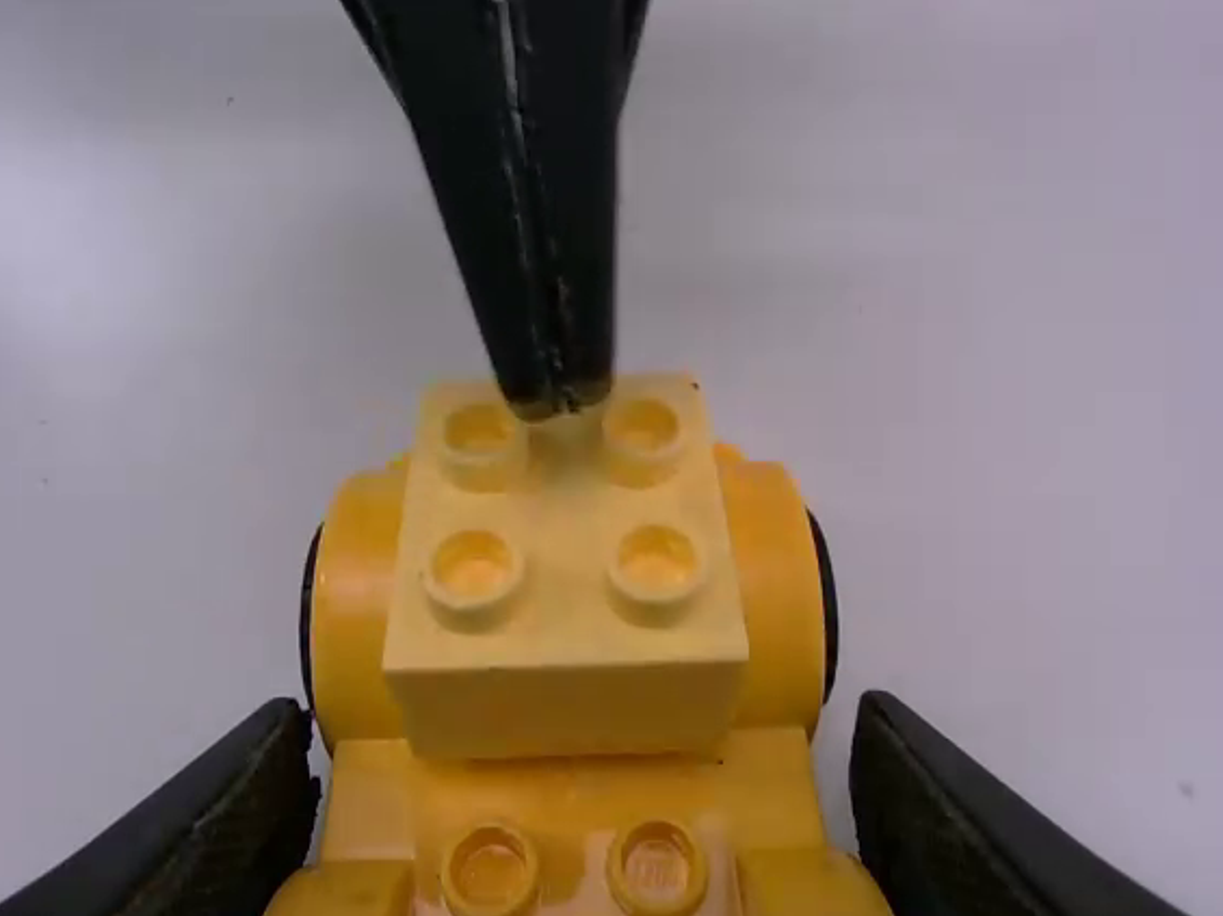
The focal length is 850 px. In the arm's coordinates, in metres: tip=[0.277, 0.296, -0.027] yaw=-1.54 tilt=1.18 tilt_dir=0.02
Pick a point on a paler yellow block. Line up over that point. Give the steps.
Paler yellow block: pixel (566, 655)
Where the gripper would land: (584, 747)
Offset right in the image ≈ -0.002 m
Offset up in the image ≈ -0.001 m
Image right, in the arm's axes = (cos(yaw), sin(yaw)) = (cos(-1.54), sin(-1.54)) = (0.031, -1.000)
Image up, in the arm's axes = (-sin(yaw), cos(yaw)) = (1.000, 0.031)
Move = offset right × image right + offset up × image up = -0.002 × (0.031, -1.000) + (-0.001) × (1.000, 0.031) = (-0.001, 0.002) m
New position = tip + move = (0.277, 0.296) + (-0.001, 0.002) = (0.276, 0.298) m
Distance to move = √((-0.001)² + 0.002²) = 0.002 m
Already lined up (within 0.02 m)? 0.002 < 0.02, so yes
